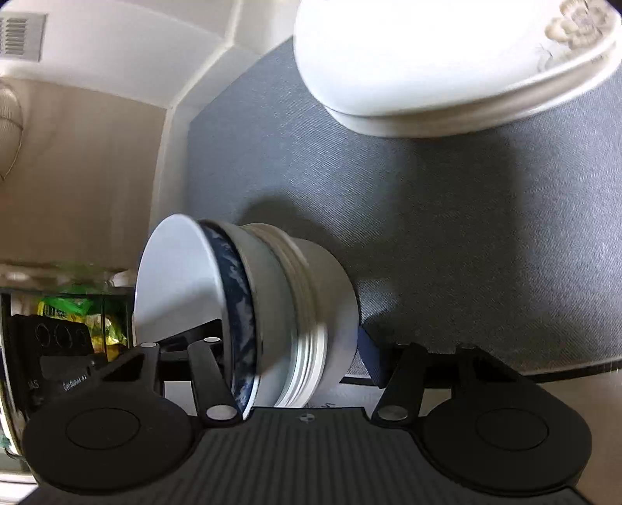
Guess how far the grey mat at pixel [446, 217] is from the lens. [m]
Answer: 0.13m
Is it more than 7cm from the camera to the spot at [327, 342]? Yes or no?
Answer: yes
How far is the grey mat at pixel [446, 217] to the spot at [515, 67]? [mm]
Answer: 83mm
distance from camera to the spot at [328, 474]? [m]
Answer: 0.04m
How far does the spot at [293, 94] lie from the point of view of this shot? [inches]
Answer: 8in
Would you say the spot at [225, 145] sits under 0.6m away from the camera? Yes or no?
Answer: yes
